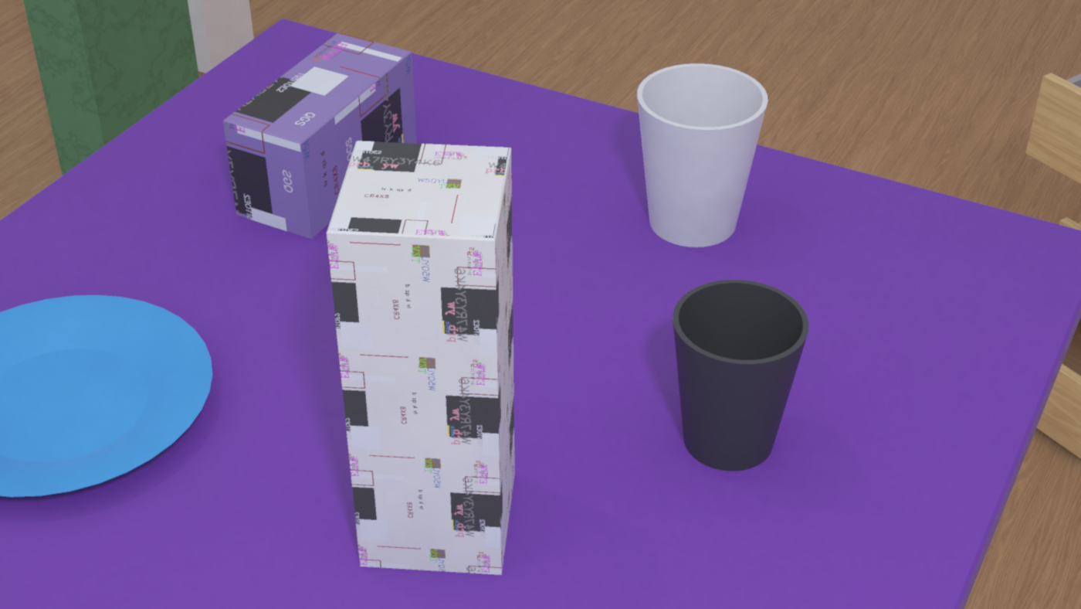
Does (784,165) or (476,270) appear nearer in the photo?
(476,270)

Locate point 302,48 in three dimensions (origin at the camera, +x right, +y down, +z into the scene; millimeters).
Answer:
(-184, -198, 1201)

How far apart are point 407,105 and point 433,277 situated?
423 mm

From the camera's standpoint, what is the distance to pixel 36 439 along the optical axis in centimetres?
84.5

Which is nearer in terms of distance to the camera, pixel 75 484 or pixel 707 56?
pixel 75 484

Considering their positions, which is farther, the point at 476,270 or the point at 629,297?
the point at 629,297

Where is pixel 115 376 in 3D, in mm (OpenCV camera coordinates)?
(-243, 41, 887)

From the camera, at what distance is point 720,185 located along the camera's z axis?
3.149ft

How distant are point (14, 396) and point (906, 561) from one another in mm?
495

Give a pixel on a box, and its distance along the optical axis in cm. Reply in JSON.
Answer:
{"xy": [316, 130], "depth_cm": 96.7}

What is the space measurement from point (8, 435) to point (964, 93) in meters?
1.933

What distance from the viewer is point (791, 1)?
8.922ft

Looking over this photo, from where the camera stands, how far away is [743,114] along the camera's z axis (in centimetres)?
98.7

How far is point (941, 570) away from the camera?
777 mm

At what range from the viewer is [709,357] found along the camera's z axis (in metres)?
0.777

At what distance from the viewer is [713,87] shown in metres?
0.993

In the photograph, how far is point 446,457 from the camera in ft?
2.382

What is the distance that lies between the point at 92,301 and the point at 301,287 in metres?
0.125
